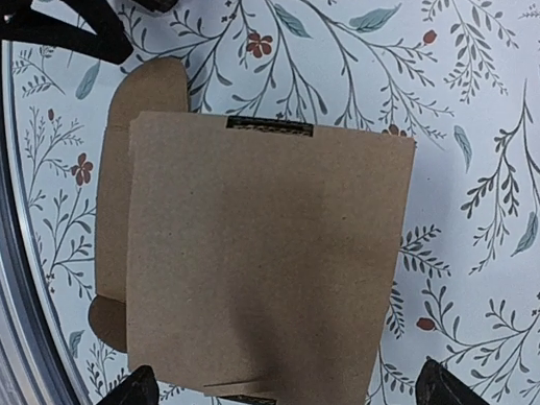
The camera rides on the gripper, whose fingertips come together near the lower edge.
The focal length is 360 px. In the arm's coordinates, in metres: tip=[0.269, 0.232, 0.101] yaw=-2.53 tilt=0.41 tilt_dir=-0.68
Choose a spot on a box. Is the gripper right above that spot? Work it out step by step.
Box: at (254, 230)
Where the gripper would land: (297, 341)
Error right in the picture ≈ -0.014 m
Error up in the picture ≈ 0.041 m
Picture right, in the arm's axes = (cos(yaw), sin(yaw)) = (cos(-2.53), sin(-2.53)) = (-0.819, -0.574)
Picture up, in the arm's axes = (-sin(yaw), cos(yaw)) = (0.574, -0.819)
Move = error right · picture right + error up · picture up = -0.014 · (-0.819, -0.574) + 0.041 · (0.574, -0.819) = (0.035, -0.026) m
New position = tip + move = (0.269, 0.232) + (0.035, -0.026) = (0.304, 0.206) m
Distance to move = √(0.035² + (-0.026)²) = 0.044 m
Lined up (within 0.02 m)? 0.044 ≥ 0.02, so no
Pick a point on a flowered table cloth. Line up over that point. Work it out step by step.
Flowered table cloth: at (476, 55)
Where the gripper would land: (297, 341)
Error right in the picture ≈ 0.100 m
Error up in the picture ≈ 0.128 m
Picture right, in the arm's axes = (cos(yaw), sin(yaw)) = (cos(-2.53), sin(-2.53)) = (-0.819, -0.574)
Picture up, in the arm's axes = (-sin(yaw), cos(yaw)) = (0.574, -0.819)
Move = error right · picture right + error up · picture up = 0.100 · (-0.819, -0.574) + 0.128 · (0.574, -0.819) = (-0.008, -0.162) m
New position = tip + move = (0.269, 0.232) + (-0.008, -0.162) = (0.261, 0.070) m
Distance to move = √((-0.008)² + (-0.162)²) = 0.162 m
Already lined up (within 0.02 m)? 0.162 ≥ 0.02, so no
